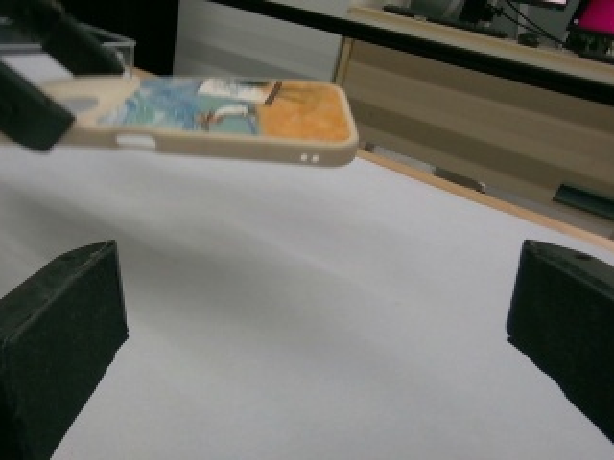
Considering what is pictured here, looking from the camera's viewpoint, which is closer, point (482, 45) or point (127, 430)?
point (127, 430)

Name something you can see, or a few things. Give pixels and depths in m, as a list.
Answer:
- case (208, 115): 0.191 m

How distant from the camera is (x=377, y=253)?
0.306m

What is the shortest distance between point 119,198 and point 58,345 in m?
0.250

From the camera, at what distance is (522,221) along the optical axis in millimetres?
414

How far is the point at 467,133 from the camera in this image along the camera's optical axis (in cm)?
141.6

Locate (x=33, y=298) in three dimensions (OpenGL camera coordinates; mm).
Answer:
(-45, -11, -66)

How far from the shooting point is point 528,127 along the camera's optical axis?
1.328 meters

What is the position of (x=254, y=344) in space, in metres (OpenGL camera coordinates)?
(-0.027, -0.057, -0.207)

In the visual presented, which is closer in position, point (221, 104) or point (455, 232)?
point (221, 104)

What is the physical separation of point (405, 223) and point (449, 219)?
5.3 centimetres

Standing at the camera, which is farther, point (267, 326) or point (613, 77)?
point (613, 77)

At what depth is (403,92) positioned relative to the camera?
145.0cm

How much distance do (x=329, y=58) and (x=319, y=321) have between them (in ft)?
4.651

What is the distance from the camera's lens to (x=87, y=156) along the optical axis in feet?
1.116

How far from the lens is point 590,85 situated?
37.36 inches

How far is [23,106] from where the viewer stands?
154 millimetres

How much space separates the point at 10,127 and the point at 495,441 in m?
0.244
